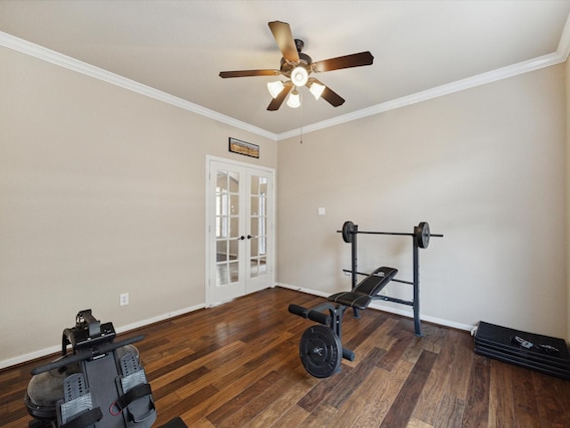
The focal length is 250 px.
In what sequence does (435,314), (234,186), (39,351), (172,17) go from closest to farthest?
1. (172,17)
2. (39,351)
3. (435,314)
4. (234,186)

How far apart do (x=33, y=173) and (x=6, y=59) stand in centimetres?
93

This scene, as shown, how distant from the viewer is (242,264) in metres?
3.92

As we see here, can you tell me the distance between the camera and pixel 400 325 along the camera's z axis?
283cm

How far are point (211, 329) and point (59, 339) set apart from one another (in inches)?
52.7

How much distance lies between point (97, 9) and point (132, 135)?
1208 millimetres

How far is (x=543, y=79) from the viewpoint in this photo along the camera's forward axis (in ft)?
7.38

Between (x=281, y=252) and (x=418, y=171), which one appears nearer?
(x=418, y=171)

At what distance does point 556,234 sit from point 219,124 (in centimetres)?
394

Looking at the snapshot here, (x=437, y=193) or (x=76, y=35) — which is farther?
(x=437, y=193)

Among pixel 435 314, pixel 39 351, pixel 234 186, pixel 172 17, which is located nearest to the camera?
pixel 172 17

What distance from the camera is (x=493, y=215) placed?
97.6 inches

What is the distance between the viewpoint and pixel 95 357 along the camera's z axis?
1224mm

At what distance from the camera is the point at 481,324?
2471 millimetres

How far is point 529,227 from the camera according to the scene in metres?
2.30

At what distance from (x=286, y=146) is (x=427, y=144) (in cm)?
224

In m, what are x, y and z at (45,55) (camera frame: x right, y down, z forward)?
(-2.10, -1.39, 2.28)

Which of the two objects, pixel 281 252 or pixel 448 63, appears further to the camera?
pixel 281 252

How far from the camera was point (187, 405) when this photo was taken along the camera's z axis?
170 centimetres

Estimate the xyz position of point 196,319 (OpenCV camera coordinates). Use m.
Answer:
(-1.06, 1.27, 3.08)

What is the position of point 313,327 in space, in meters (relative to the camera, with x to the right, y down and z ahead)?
(0.22, 0.88, 1.96)

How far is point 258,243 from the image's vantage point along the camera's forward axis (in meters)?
4.21

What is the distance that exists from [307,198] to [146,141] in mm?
2322
